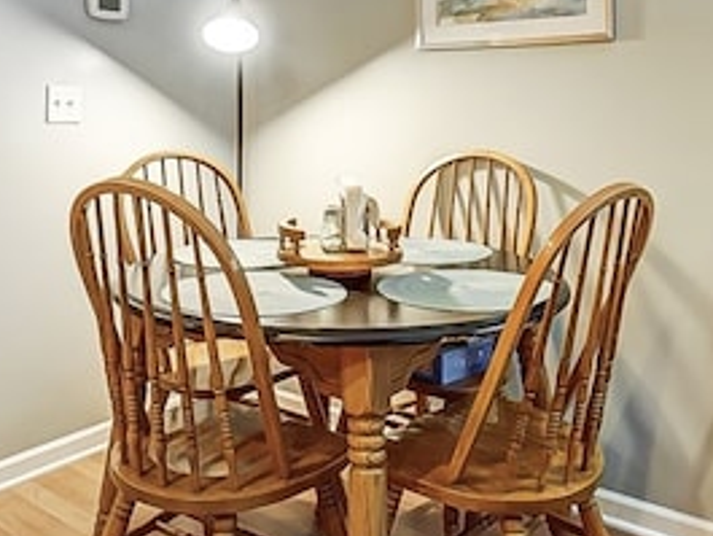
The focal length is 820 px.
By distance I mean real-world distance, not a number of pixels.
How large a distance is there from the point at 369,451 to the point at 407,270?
1.75 ft

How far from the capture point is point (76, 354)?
2785 millimetres

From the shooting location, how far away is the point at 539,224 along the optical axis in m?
2.45

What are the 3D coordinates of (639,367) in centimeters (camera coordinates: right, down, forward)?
(77, 26, 232)

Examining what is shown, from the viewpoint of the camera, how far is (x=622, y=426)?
2380mm

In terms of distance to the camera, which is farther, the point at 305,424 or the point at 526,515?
the point at 305,424

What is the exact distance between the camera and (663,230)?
222cm

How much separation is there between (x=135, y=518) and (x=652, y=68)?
6.18ft

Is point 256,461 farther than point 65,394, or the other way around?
point 65,394

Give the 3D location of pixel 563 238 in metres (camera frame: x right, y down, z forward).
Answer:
(0.35, -0.06, 1.41)

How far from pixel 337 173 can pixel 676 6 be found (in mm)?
1301

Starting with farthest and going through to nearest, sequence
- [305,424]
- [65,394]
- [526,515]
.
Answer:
[65,394], [305,424], [526,515]

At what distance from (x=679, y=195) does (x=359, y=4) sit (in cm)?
126

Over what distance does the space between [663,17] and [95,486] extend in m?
2.17

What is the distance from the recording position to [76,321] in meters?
2.77

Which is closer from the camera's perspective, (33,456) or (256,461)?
(256,461)

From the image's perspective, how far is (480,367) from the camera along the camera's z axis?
7.09 feet

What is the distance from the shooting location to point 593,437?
171 cm

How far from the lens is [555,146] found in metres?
2.39

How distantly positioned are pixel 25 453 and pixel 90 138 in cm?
102

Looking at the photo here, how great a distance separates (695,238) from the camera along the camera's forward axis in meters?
2.17

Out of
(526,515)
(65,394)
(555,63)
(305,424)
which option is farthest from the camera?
(65,394)

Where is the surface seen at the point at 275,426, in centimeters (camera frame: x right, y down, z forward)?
(-15, 29, 160)
